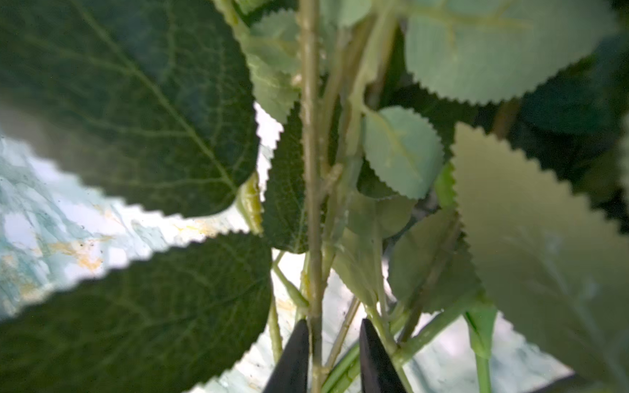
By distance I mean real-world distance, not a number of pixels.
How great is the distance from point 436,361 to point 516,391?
35 millimetres

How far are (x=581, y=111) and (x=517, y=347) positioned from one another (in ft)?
0.318

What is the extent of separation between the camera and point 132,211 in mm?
169

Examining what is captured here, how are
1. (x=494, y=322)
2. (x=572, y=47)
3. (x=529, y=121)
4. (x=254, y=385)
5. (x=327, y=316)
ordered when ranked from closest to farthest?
1. (x=572, y=47)
2. (x=529, y=121)
3. (x=494, y=322)
4. (x=327, y=316)
5. (x=254, y=385)

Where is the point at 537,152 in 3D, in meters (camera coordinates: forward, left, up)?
(0.071, -0.069, 0.013)

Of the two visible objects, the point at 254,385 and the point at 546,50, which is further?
the point at 254,385

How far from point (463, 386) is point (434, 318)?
0.056 metres

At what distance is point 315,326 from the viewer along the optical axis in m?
0.089

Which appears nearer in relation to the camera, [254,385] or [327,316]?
[327,316]

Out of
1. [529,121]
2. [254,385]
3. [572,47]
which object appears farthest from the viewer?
[254,385]

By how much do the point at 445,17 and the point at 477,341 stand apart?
114 millimetres

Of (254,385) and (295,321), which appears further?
(254,385)

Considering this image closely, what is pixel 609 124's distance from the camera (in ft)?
0.194

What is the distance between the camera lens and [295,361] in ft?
0.241

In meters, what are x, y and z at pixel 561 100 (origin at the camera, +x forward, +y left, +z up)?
(0.063, -0.068, 0.025)

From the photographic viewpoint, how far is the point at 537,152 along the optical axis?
0.071 metres

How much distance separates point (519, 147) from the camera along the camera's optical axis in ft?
0.237

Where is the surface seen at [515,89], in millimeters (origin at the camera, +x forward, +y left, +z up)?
(53, -46, 23)

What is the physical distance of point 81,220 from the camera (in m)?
0.189

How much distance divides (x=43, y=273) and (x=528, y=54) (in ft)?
1.116

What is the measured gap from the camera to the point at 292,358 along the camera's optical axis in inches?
2.93

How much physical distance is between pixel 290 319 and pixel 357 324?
40 mm

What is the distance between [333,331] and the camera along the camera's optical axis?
0.441ft
